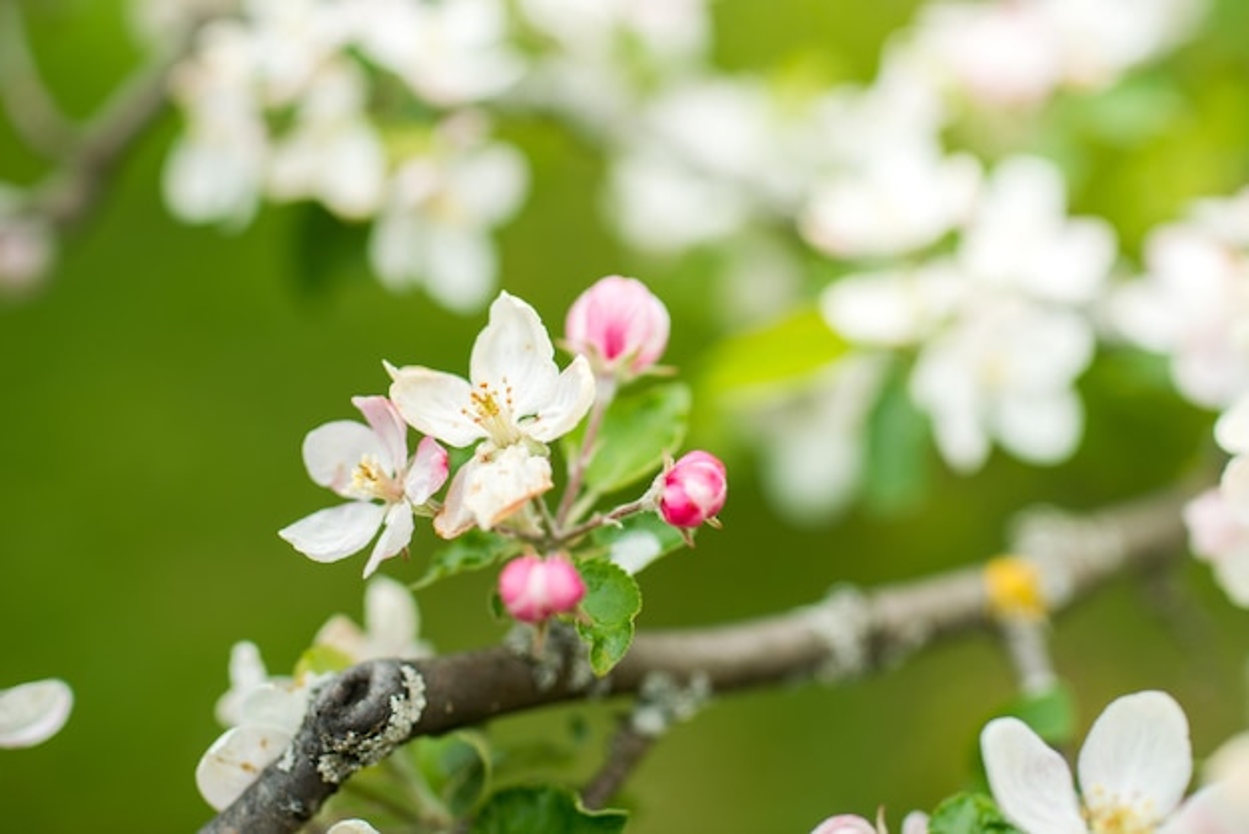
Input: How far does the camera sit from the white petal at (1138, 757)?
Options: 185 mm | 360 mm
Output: 360 mm
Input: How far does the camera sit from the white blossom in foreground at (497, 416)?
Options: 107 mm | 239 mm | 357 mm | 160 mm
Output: 357 mm
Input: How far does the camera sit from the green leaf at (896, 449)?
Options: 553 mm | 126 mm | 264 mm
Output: 553 mm
